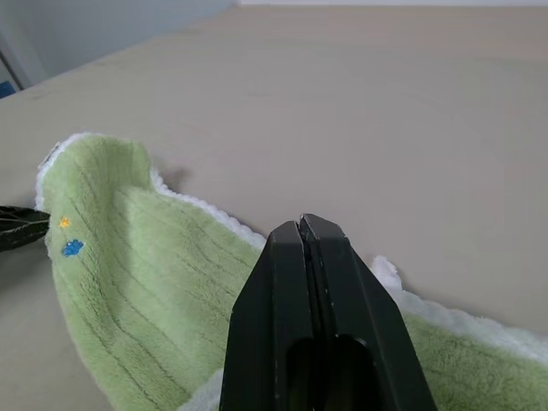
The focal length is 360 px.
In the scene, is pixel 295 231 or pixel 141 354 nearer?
pixel 295 231

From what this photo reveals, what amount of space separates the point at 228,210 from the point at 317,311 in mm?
181

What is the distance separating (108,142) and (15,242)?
0.272 feet

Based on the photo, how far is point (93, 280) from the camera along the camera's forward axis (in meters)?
0.18

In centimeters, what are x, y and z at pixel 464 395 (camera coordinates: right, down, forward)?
(5.1, 5.1, 9.6)

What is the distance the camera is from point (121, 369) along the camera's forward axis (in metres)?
0.14

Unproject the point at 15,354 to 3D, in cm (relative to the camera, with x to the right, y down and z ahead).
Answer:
(-12.8, 7.4, 17.3)

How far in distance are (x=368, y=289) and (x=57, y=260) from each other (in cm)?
18.3

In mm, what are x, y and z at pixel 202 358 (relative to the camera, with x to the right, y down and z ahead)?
(-28, 60, 138)

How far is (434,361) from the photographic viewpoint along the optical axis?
0.338 ft

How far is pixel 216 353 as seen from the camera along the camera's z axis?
0.14 meters

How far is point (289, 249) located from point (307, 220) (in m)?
0.02

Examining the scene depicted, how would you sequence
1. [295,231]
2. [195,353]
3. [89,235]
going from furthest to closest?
[89,235] > [195,353] > [295,231]

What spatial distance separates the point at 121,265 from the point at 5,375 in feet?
0.24

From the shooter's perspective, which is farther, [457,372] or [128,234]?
[128,234]

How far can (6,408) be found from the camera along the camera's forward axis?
0.15 meters

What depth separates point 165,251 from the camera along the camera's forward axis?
187 mm

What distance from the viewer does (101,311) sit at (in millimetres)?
165

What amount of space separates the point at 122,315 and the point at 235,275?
0.06 metres

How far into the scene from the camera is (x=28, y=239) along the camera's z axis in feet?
0.71

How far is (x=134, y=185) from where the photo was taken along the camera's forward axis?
24.4 centimetres

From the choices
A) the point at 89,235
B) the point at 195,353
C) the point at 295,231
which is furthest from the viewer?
the point at 89,235

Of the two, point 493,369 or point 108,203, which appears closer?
point 493,369
